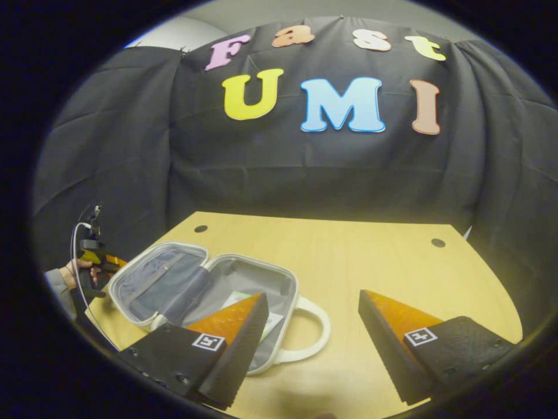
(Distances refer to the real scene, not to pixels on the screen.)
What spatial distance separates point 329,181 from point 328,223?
22.4 cm

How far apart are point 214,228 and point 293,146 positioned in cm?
49.4

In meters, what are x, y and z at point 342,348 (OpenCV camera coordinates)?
(0.095, 0.278, 0.223)

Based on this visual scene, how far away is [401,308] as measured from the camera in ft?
0.294

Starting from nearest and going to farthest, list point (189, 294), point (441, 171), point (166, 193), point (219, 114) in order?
point (189, 294), point (441, 171), point (219, 114), point (166, 193)

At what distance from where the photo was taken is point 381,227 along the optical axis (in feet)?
1.932

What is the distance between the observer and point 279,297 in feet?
1.162

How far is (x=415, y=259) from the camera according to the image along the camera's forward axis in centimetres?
40.6

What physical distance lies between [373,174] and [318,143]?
0.273m

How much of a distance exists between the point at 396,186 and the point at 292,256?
0.555m

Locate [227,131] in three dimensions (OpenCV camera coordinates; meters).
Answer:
(-0.269, -0.432, 0.822)

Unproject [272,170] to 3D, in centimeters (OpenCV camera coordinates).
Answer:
(-3.1, -19.9, 82.4)

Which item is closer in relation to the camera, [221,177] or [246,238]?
[246,238]

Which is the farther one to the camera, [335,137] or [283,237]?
[335,137]

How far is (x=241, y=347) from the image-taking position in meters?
0.073

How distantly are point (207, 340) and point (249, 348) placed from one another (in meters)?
0.030

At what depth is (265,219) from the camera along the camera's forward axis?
707mm

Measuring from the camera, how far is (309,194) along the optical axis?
2.654ft

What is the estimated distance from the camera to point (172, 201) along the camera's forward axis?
1082 millimetres

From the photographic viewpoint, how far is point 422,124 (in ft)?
1.718

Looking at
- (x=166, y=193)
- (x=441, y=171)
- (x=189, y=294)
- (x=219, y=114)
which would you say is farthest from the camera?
(x=166, y=193)

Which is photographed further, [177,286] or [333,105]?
[333,105]
